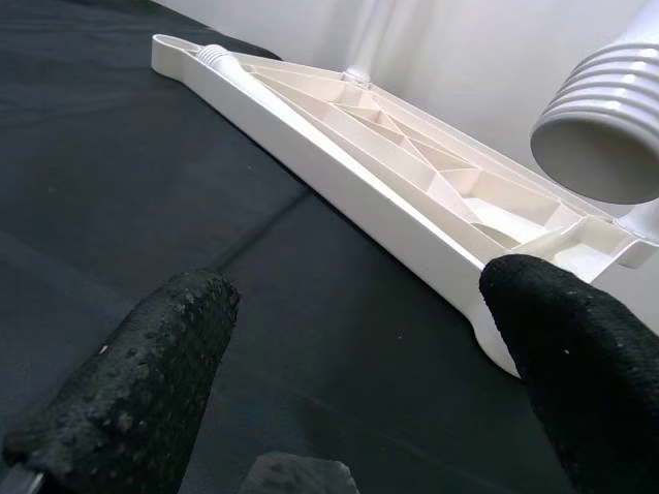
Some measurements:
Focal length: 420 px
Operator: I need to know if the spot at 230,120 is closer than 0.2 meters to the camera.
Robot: No
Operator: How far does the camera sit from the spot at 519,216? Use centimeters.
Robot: Its depth is about 49 centimeters.
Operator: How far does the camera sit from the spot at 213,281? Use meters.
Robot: Depth: 0.09 meters.
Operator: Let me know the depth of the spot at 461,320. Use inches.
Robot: It's 11 inches away.
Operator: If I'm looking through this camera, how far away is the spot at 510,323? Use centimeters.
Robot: Somewhere near 9 centimeters.
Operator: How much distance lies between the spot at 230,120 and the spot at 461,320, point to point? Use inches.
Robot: I get 12 inches.
